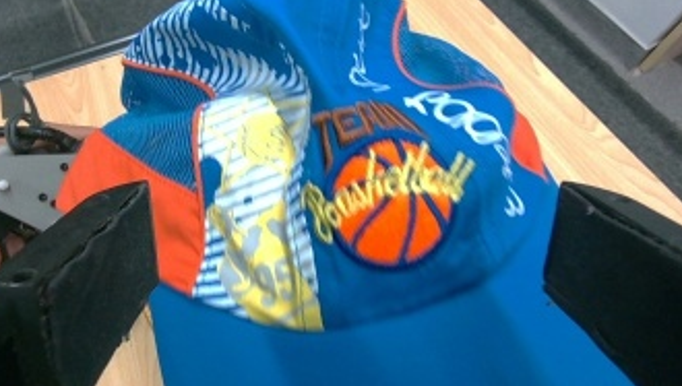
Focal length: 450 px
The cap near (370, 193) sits 11.1 centimetres from the camera.
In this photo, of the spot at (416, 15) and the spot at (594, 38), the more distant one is the spot at (594, 38).
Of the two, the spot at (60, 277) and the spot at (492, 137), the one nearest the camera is the spot at (60, 277).
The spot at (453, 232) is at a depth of 11.8 centimetres.
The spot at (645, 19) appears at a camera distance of 128.7 centimetres.
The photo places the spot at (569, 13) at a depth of 145.5 centimetres.
